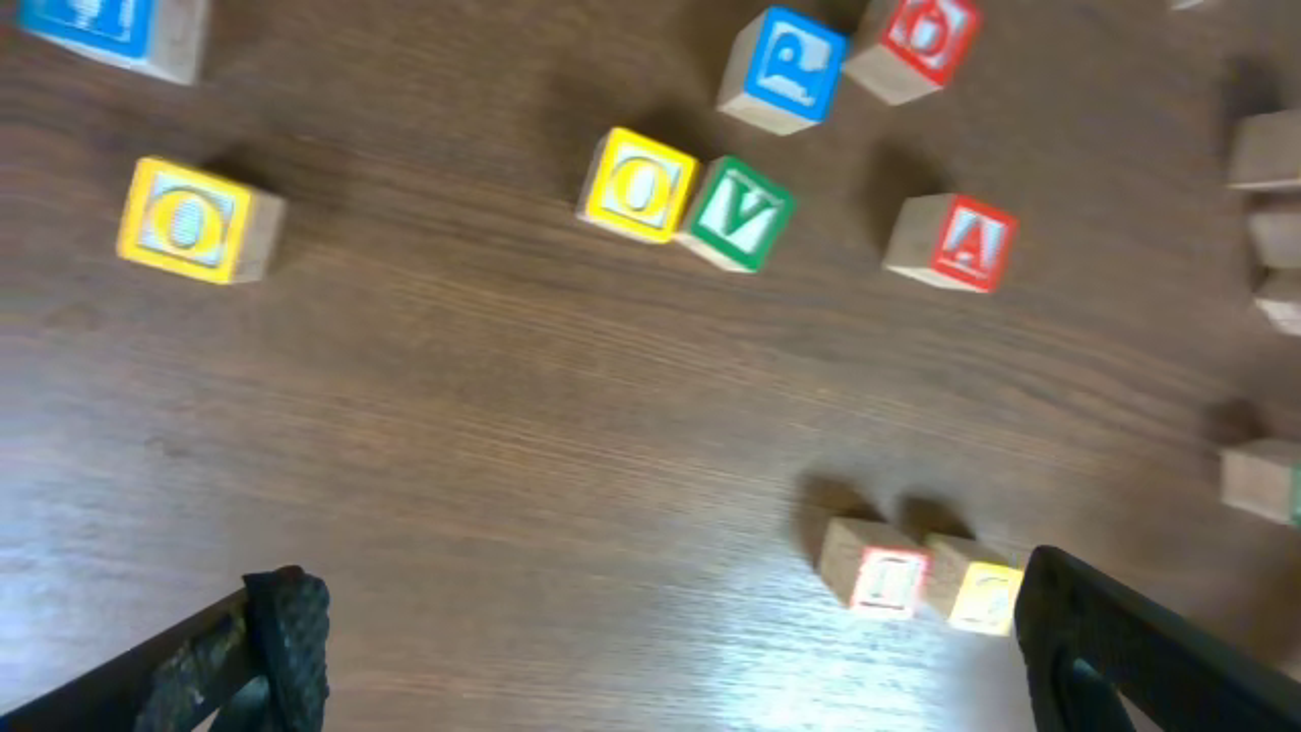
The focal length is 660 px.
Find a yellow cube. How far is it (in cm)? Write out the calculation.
Position in the image: (641, 184)
Edges: (591, 169), (684, 205)
Size in the image = sqrt((684 - 591)**2 + (205 - 169)**2) = 100 px
Real size ~ 3.3 cm
Depth = focal length * real size / size in the image = 660 * 3.3 / 100 = 21.8 cm
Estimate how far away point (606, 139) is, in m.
0.216
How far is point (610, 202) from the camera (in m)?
0.218
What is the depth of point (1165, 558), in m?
0.337
